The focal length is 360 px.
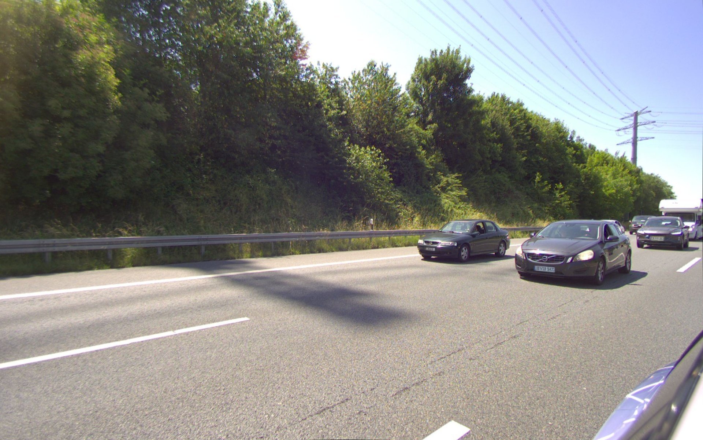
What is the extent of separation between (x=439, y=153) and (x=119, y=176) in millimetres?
27276

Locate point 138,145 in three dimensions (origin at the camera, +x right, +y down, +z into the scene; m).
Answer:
(-8.21, -2.66, 14.29)

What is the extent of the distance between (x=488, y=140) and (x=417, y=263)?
33.8m

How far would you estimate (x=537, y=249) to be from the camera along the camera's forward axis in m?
8.97

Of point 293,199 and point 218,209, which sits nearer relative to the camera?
point 218,209

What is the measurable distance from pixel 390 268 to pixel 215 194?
436 inches

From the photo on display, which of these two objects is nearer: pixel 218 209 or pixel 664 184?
pixel 218 209

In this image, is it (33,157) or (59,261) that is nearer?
(59,261)

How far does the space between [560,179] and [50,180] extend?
5743cm

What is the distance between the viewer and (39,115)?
11820 millimetres

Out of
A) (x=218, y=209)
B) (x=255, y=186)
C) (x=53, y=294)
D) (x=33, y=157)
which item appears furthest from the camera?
(x=255, y=186)

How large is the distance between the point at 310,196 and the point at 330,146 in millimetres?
3386

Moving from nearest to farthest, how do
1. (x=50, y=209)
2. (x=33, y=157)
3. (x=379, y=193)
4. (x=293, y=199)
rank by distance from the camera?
(x=33, y=157)
(x=50, y=209)
(x=293, y=199)
(x=379, y=193)

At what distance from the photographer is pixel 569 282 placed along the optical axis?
27.4ft

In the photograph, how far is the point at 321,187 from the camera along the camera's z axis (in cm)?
2267

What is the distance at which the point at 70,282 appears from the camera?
25.4 feet

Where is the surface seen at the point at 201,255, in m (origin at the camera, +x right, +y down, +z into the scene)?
(-4.78, 1.26, 12.00)

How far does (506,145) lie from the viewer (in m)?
44.7

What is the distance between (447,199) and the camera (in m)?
29.2

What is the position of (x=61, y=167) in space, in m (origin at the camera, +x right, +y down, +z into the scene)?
(-9.47, -1.54, 12.07)

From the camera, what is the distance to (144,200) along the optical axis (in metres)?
15.4

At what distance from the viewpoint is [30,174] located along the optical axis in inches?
463

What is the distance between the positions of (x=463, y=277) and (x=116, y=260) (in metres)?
9.55
